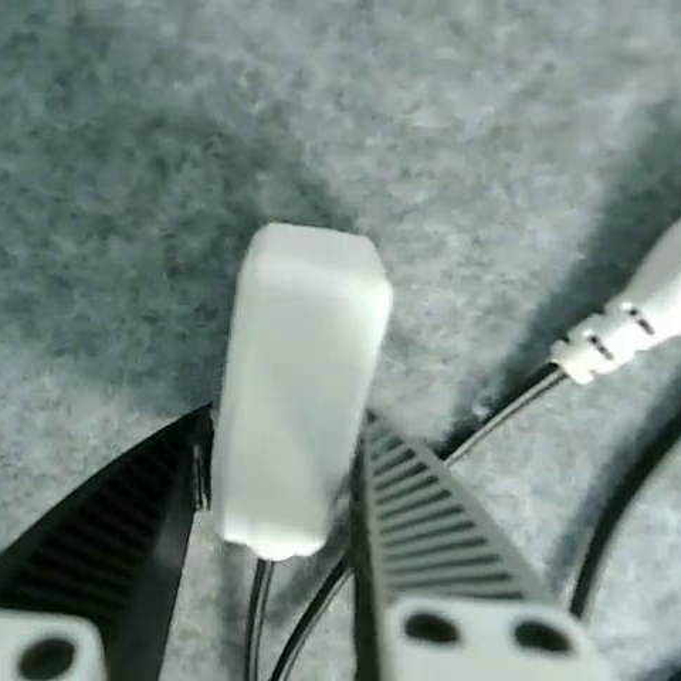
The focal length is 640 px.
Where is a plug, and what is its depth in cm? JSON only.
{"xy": [654, 311], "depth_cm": 11.9}
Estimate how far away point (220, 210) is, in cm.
12.8
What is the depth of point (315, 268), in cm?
10.4
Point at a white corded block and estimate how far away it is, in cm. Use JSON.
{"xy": [314, 291], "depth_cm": 10.4}
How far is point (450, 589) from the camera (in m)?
0.082
